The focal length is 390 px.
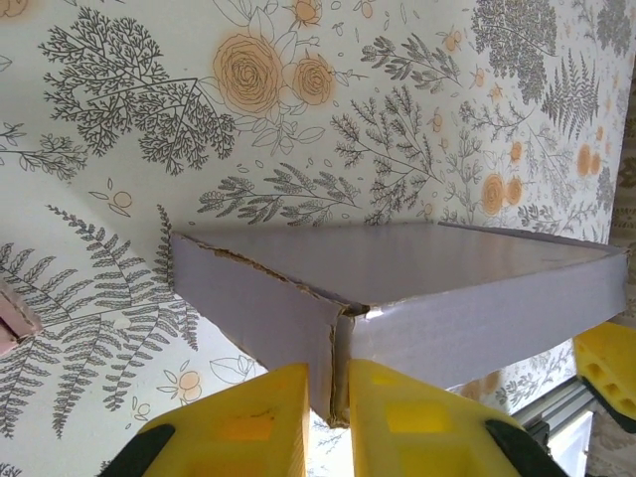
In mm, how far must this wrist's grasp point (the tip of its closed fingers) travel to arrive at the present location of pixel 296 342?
18

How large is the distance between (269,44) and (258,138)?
5.1cm

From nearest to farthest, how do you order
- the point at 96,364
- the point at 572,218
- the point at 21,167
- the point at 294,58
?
the point at 21,167
the point at 96,364
the point at 294,58
the point at 572,218

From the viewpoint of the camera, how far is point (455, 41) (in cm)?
30.2

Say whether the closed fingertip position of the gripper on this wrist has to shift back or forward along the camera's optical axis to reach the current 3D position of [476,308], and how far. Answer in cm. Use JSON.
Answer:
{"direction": "forward", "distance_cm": 2.8}

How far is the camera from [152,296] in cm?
18.8

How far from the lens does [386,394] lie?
0.07m

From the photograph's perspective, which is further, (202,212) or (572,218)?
(572,218)

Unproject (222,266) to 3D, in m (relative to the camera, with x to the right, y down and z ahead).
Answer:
(-0.037, 0.010, 0.145)

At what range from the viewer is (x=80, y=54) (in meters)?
0.16

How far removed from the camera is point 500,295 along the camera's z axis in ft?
0.42

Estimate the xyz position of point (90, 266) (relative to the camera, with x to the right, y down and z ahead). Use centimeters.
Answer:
(-10.2, 1.2, 17.0)

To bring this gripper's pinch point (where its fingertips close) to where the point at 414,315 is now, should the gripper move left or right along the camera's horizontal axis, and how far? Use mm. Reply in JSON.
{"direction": "right", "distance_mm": 23}

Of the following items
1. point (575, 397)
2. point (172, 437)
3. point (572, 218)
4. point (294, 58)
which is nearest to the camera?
point (172, 437)

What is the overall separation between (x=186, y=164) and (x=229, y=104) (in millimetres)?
39

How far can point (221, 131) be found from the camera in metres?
0.20

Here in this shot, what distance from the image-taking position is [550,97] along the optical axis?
16.15 inches

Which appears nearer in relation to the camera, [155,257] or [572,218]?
[155,257]

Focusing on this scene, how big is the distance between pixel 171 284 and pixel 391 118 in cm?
18.1

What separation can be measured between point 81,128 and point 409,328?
154mm

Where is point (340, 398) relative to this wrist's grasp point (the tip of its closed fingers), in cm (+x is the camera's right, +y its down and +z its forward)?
(0.3, 0.5, 0.1)

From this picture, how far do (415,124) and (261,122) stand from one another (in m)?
0.13

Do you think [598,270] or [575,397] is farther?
[575,397]

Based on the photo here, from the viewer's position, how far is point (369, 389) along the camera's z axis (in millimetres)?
76

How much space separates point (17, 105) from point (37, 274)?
67 millimetres

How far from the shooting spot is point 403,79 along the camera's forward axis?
0.27 meters

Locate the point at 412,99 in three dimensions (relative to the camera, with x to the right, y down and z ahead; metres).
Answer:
(0.067, -0.102, 0.282)
